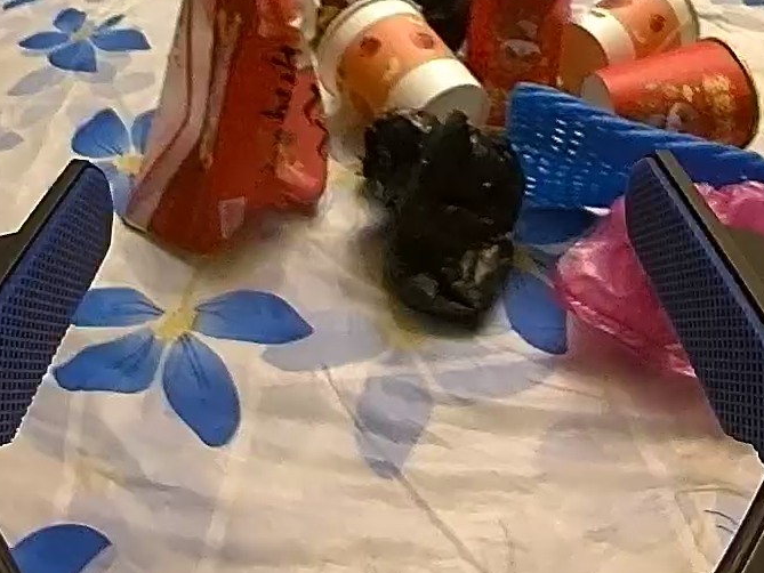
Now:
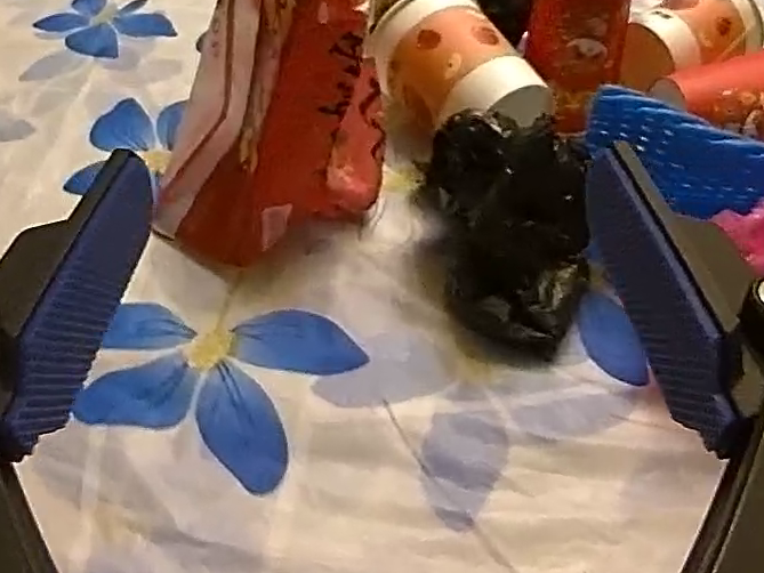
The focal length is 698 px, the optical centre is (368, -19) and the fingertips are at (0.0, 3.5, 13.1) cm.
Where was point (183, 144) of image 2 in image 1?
[152, 148]
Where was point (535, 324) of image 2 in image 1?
[458, 298]
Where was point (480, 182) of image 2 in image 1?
[403, 173]
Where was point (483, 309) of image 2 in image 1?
[413, 286]
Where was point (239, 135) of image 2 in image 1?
[199, 138]
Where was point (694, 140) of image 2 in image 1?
[604, 132]
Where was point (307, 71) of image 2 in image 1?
[252, 80]
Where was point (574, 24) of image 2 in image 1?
[507, 26]
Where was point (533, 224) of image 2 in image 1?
[454, 209]
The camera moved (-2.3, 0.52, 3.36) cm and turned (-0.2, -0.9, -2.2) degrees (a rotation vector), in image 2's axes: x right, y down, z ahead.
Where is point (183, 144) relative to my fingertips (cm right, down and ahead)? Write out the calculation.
Match in image 1: (152, 148)
Lens distortion: too large to triangulate
Depth by eye ~ 29.6 cm
Right of the camera ~ -8.2 cm
Down from the camera ~ 7.2 cm
Offset = (right, down, depth) - fingertips = (-8.2, 7.2, 29.6) - (0.0, 3.5, 13.1) = (-8.2, 3.7, 16.5) cm
Between the fingers? no
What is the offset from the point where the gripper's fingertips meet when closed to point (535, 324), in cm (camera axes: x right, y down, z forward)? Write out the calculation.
Match in image 1: (458, 298)
Lens distortion: too large to triangulate
Depth by eye ~ 21.5 cm
Right of the camera ~ 5.7 cm
Down from the camera ~ 11.8 cm
Offset = (right, down, depth) - fingertips = (5.7, 11.8, 21.5) - (0.0, 3.5, 13.1) = (5.7, 8.3, 8.4) cm
Between the fingers? no
